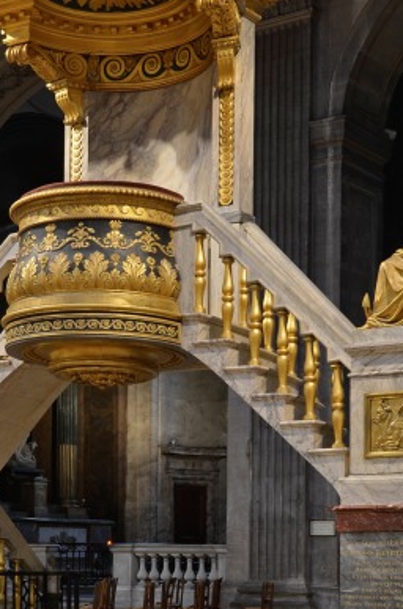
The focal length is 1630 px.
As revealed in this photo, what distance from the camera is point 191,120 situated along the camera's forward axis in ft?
42.9

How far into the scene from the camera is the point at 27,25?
13.1 m

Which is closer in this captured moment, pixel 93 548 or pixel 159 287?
pixel 159 287

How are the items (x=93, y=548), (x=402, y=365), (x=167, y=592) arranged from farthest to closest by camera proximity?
(x=93, y=548)
(x=167, y=592)
(x=402, y=365)

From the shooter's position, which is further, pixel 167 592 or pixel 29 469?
pixel 29 469

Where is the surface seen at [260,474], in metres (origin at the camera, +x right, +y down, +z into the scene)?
(0.66, 1.89, 18.28)

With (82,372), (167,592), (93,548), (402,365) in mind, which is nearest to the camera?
(402,365)

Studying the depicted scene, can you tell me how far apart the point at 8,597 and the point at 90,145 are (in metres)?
4.20

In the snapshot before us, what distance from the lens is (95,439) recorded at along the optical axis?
2611 cm

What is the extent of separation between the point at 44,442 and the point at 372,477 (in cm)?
1685

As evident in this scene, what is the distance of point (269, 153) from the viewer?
748 inches

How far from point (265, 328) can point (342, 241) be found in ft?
25.7

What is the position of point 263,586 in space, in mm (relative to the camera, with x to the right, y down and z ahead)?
(664, 3020, 17635)

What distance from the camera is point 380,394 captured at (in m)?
9.86

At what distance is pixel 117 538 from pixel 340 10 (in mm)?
9659

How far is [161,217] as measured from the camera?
11.4 meters

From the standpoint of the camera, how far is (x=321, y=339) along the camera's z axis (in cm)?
1026

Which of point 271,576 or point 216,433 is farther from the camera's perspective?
point 216,433

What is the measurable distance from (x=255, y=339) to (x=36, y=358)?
180 cm

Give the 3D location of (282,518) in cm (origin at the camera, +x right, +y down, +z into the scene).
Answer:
(89, 236, 1809)

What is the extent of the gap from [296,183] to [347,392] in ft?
10.6

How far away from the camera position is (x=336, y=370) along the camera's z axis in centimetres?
1003

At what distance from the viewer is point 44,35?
13269mm
